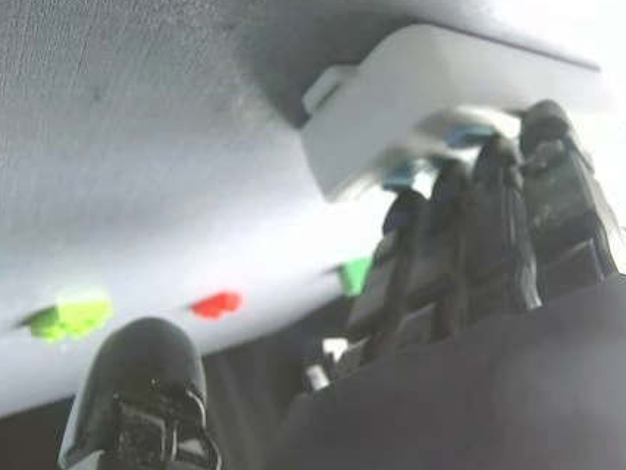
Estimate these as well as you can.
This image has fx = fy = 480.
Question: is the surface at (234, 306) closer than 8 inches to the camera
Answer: No

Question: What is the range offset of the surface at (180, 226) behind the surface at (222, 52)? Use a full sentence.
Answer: The camera's distance to the surface at (180, 226) is greater than its distance to the surface at (222, 52) by 4.4 inches.

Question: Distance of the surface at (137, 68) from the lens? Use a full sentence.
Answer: From the lens, the surface at (137, 68) is about 5.3 inches away.

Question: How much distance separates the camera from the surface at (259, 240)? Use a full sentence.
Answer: The surface at (259, 240) is at a depth of 12.7 inches.

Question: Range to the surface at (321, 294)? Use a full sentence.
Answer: In camera coordinates, the surface at (321, 294) has a depth of 27.7 inches.

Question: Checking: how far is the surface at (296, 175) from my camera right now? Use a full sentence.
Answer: The z-distance from the camera to the surface at (296, 175) is 9.5 inches.

